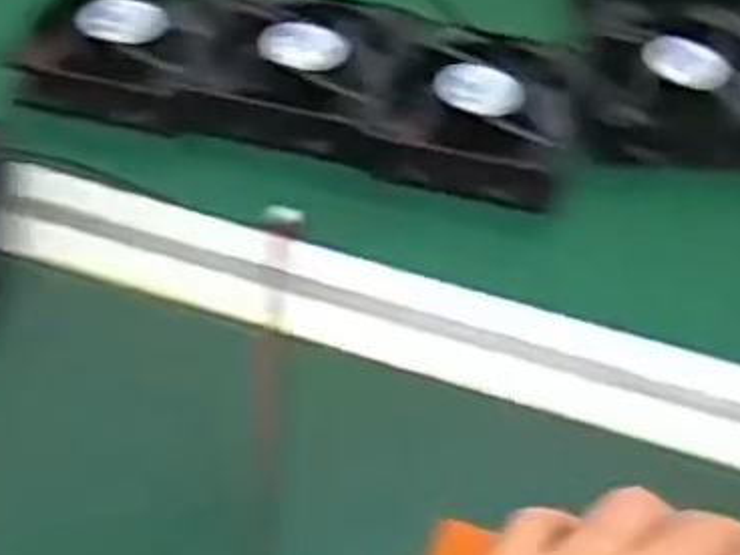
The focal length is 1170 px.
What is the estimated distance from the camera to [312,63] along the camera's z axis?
0.496 m

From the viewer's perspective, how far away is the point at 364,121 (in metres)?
0.479

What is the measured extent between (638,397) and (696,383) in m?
0.023

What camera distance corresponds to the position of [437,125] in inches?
18.70

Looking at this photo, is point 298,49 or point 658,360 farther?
point 298,49

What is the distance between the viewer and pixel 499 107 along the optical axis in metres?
0.474

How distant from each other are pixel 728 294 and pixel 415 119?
15.9 cm

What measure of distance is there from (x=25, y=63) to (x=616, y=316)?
0.280 m

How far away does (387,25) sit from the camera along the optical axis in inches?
19.96

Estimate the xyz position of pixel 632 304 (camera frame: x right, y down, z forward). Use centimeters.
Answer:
(11.9, 1.2, 52.6)

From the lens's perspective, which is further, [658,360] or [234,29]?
[234,29]

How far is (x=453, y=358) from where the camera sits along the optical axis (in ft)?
1.404

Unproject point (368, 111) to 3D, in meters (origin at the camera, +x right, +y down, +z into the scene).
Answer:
(0.000, -0.069, 0.482)

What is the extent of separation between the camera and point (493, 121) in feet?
1.536

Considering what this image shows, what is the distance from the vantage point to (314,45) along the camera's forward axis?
501 mm

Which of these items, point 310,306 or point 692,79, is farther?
point 692,79

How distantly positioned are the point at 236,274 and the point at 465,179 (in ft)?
0.333

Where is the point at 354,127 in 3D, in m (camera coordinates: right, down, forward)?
(-0.006, -0.061, 0.478)

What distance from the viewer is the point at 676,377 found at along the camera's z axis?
1.380 feet

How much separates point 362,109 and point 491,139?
0.181ft

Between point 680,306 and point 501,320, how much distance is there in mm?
117
